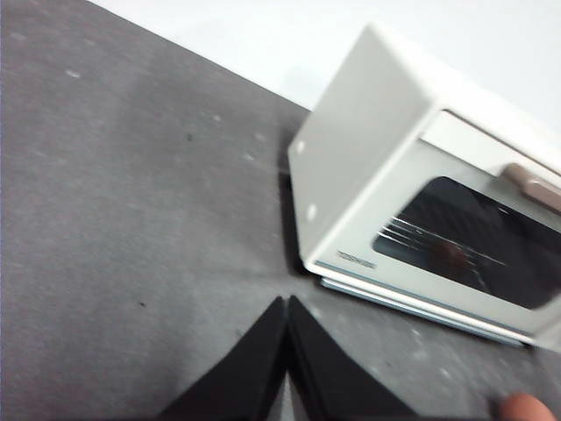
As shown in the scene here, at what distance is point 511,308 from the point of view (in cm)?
41.5

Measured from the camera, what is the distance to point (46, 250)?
0.273 m

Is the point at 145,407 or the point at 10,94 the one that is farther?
the point at 10,94

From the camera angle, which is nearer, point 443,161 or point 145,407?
point 145,407

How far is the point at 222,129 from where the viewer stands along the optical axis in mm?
527

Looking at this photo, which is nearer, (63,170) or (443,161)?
(443,161)

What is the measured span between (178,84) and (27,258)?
36.3cm

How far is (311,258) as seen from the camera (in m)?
0.347

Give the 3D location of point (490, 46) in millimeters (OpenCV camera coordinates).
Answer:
(344, -279, 678)

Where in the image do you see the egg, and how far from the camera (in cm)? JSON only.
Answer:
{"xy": [526, 409], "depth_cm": 36.0}

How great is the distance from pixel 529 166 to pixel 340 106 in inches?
6.96

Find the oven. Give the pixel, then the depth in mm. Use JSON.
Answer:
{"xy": [413, 174], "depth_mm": 295}

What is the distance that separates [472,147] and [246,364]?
255 mm

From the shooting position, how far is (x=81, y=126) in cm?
38.8

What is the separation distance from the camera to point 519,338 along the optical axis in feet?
1.461

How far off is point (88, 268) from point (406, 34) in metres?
0.616

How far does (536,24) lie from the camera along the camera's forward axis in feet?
2.150

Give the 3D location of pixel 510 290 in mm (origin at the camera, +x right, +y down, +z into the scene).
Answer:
(221, 79, 397)

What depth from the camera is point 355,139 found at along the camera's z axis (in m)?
0.341
